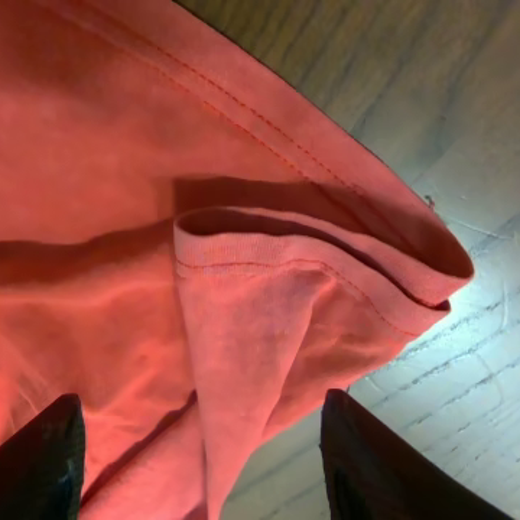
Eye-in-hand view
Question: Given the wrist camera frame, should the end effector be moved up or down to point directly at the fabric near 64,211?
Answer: up

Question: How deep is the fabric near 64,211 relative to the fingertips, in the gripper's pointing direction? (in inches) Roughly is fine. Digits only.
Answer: 3

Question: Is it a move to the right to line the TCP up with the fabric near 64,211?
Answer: Nope.

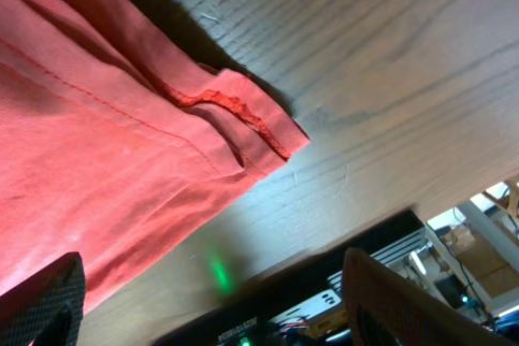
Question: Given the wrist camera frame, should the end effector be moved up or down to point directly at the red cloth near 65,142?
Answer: up

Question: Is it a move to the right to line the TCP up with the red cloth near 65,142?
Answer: Nope.

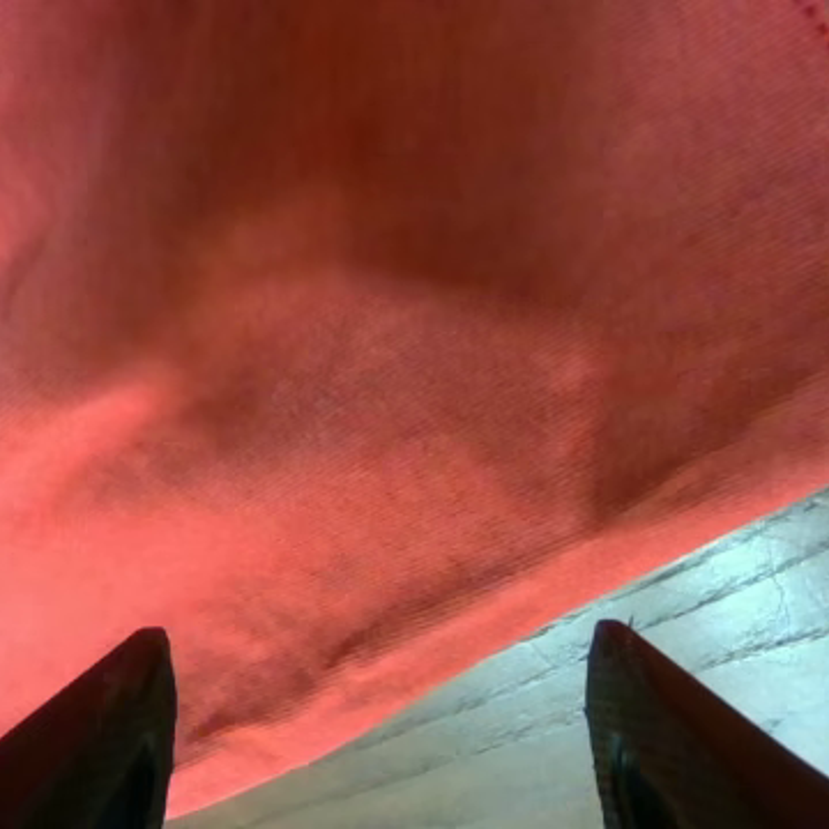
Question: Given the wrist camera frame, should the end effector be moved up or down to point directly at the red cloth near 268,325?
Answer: up

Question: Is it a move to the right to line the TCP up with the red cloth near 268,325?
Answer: Nope.

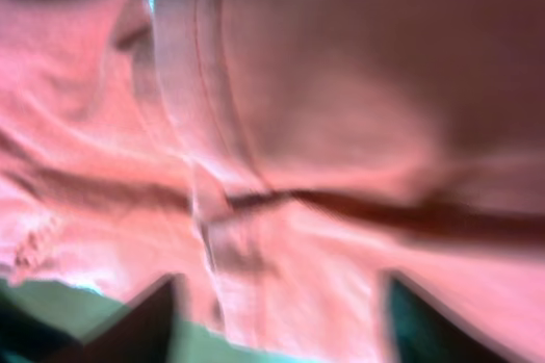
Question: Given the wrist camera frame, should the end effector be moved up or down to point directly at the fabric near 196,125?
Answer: up

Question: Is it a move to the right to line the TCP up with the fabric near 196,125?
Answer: Nope.

